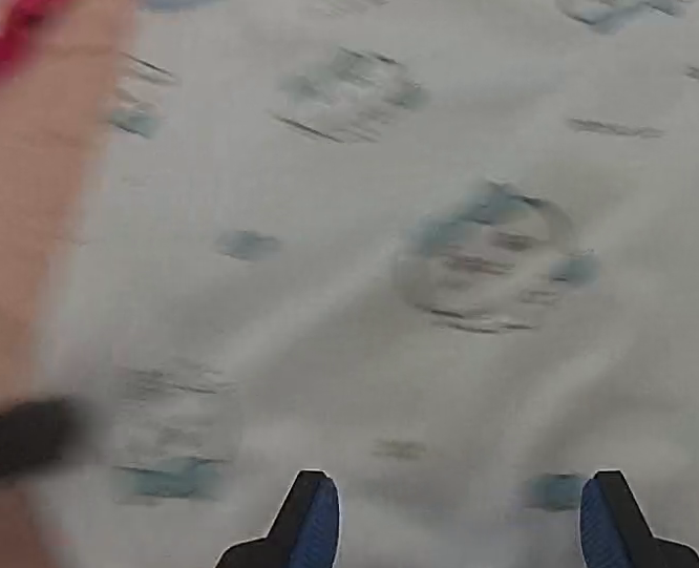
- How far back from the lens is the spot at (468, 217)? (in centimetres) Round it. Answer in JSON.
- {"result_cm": 16}
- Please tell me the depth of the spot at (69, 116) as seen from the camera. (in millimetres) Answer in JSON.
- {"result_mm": 233}
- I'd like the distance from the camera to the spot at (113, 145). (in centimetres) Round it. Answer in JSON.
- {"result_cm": 21}
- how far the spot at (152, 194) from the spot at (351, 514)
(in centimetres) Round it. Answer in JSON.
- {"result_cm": 12}
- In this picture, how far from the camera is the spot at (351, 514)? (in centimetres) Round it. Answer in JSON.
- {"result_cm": 14}
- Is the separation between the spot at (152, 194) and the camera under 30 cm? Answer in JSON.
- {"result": true}
